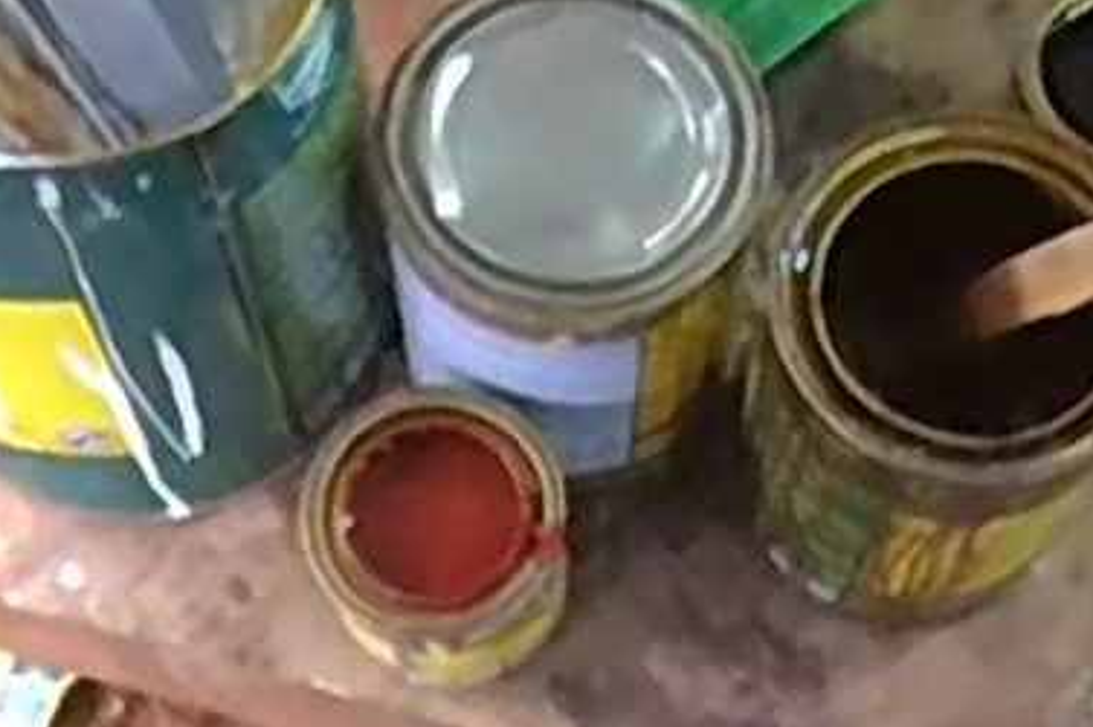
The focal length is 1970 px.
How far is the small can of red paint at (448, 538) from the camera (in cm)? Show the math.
Edges: (431, 387), (431, 685)
Real size ≈ 8.9 cm
Apparent size = 685 − 387 = 298 px
Depth = focal length × real size / apparent size = 1970 × 8.9 / 298 = 58.8 cm
